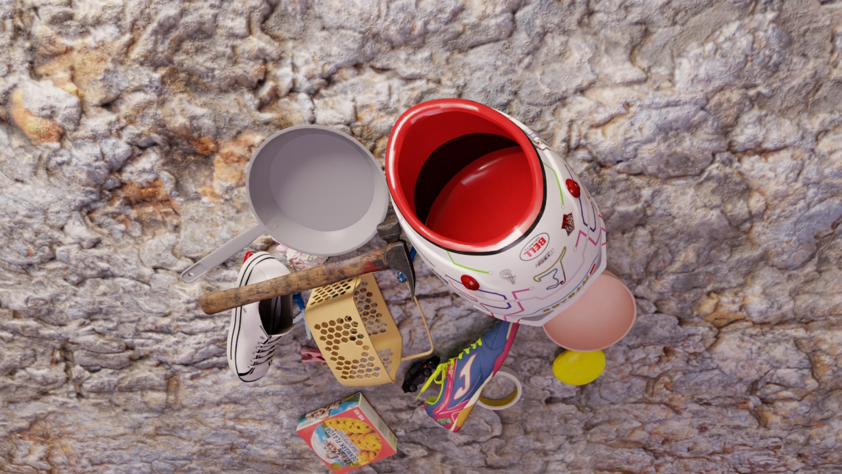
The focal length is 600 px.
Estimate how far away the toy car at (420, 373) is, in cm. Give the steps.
Edge pixels: (436, 354), (403, 392)
Physical size: about 8.9 cm
Size in the image = sqrt((436 - 403)^2 + (392 - 354)^2) = 50 px
Depth = focal length * physical size / size in the image = 600 * 8.9 / 50 = 106.8 cm
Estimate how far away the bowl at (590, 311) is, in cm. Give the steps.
Edge pixels: (560, 346), (627, 286)
Physical size: about 14.5 cm
Size in the image = sqrt((627 - 560)^2 + (346 - 286)^2) = 90 px
Depth = focal length * physical size / size in the image = 600 * 14.5 / 90 = 96.7 cm
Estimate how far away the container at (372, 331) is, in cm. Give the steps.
Edge pixels: (320, 287), (394, 382)
Physical size: about 19.7 cm
Size in the image = sqrt((394 - 320)^2 + (382 - 287)^2) = 120 px
Depth = focal length * physical size / size in the image = 600 * 19.7 / 120 = 98.5 cm
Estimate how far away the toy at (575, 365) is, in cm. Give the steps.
Edge pixels: (552, 366), (605, 366)
Physical size: about 9.4 cm
Size in the image = 605 - 552 = 53 px
Depth = focal length * physical size / size in the image = 600 * 9.4 / 53 = 106.4 cm
